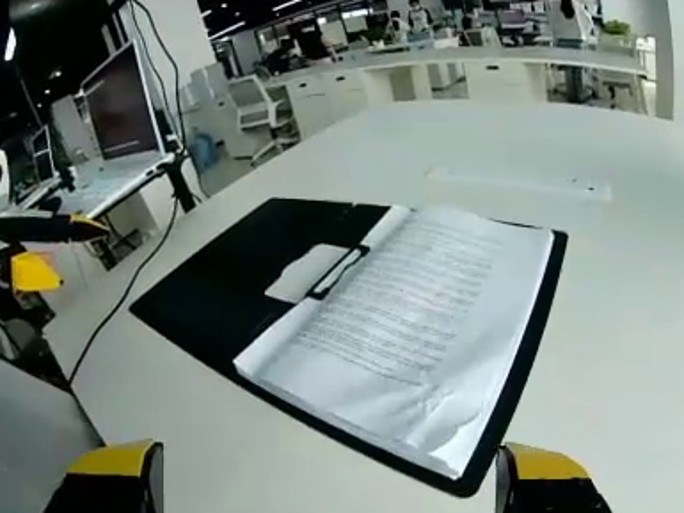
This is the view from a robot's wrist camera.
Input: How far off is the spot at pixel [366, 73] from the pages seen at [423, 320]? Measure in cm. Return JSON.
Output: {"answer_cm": 270.3}
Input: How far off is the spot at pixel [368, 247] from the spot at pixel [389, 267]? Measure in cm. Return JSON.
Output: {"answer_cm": 5.9}
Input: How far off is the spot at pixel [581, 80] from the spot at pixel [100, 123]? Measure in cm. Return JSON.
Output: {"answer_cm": 454.8}
